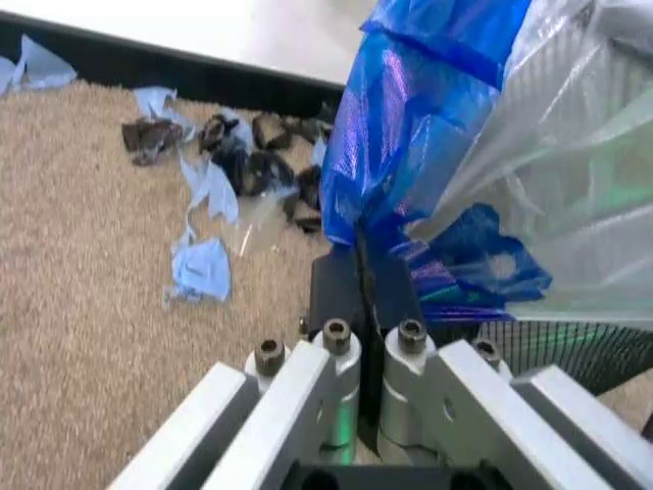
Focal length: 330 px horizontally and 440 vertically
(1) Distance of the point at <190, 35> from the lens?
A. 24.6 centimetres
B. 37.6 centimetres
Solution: B
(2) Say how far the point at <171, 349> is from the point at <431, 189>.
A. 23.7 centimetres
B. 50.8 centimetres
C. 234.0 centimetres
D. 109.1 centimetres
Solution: A
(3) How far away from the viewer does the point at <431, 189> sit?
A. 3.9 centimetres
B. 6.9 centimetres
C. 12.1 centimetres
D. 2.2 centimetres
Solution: C
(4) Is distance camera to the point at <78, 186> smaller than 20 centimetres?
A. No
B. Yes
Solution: A
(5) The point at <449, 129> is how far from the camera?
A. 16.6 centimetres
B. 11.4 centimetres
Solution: B
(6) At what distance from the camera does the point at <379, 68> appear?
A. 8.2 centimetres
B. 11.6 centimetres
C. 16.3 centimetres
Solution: B
